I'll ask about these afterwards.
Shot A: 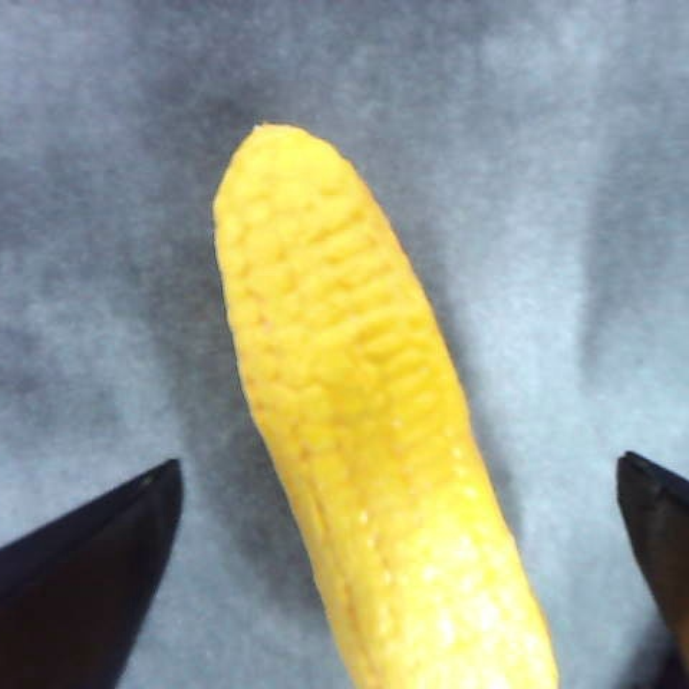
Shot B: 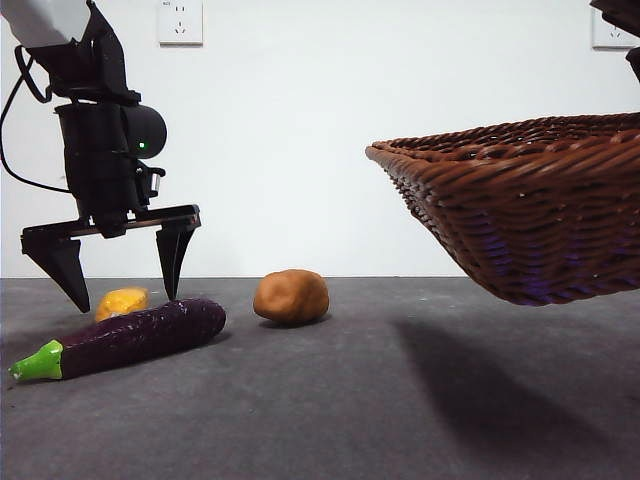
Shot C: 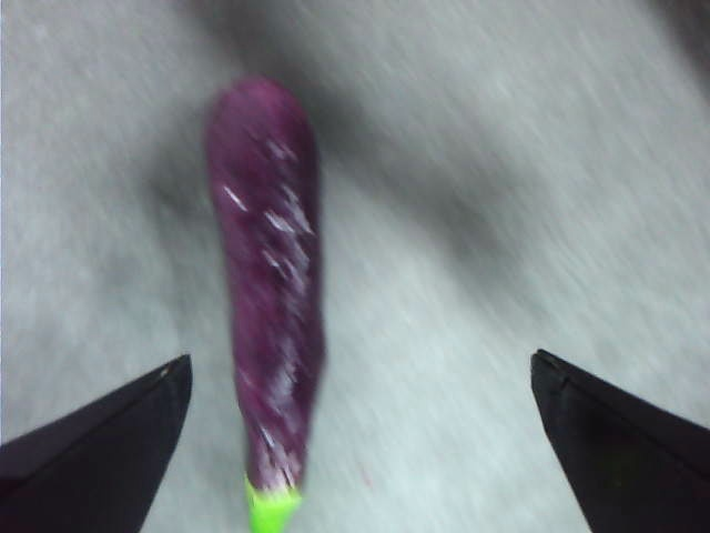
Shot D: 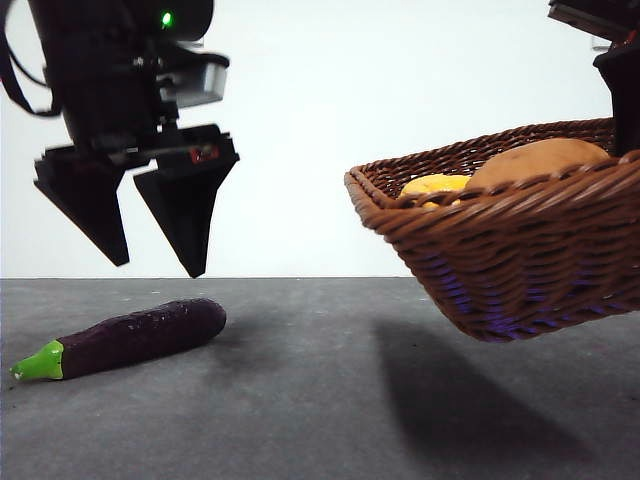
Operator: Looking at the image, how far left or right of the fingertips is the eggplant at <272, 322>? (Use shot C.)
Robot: 32 mm left
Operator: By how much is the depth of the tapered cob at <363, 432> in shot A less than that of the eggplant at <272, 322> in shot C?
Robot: 58 mm
